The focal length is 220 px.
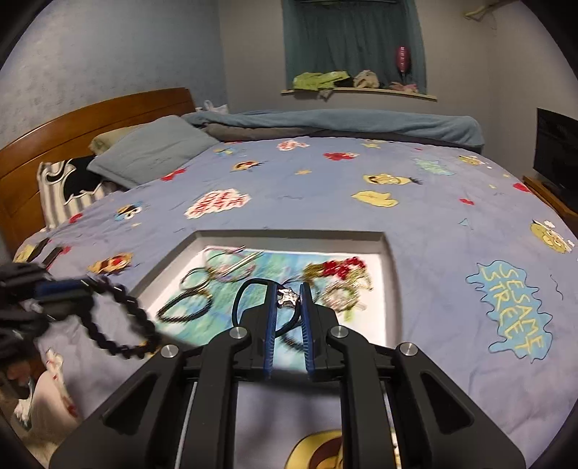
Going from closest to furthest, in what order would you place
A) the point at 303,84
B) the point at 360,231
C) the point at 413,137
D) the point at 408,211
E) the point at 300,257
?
the point at 360,231, the point at 300,257, the point at 408,211, the point at 413,137, the point at 303,84

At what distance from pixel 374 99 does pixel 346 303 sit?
2.282 meters

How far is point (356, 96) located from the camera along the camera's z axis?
5.991ft

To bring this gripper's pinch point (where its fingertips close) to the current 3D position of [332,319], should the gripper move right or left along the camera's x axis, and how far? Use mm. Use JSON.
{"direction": "right", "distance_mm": 19}

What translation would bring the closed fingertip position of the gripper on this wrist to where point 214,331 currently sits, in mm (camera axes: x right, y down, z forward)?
(-76, 63, 83)

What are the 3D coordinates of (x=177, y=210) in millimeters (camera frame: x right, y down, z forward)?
(-275, -67, 514)

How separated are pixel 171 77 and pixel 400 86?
231.6cm

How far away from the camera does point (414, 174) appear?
1.762 feet

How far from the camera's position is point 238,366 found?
0.065 meters

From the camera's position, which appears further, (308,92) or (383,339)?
(308,92)

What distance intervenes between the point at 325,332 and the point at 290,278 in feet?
0.620

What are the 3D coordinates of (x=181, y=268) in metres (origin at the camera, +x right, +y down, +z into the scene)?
(-0.161, 0.050, 0.315)

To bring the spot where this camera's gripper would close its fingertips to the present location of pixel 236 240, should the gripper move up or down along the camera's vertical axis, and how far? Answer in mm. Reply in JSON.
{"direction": "up", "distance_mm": 31}

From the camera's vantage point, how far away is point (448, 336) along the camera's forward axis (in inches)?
6.26

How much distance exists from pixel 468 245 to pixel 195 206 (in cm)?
57.7

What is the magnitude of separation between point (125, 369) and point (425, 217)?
513mm

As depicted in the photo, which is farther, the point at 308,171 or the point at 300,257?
the point at 308,171

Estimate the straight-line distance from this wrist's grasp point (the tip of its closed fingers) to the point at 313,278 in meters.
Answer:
0.139

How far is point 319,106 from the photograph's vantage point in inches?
78.81

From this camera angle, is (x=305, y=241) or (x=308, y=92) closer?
(x=305, y=241)

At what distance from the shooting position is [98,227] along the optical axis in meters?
0.499

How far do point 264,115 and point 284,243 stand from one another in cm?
115.4

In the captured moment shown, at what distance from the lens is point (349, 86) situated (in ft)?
6.112

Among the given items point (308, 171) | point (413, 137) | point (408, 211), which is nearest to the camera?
point (408, 211)

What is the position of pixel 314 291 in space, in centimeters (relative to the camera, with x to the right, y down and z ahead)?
(3.2, 6.2, 24.6)

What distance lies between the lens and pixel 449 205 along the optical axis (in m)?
0.373

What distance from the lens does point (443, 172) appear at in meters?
0.537
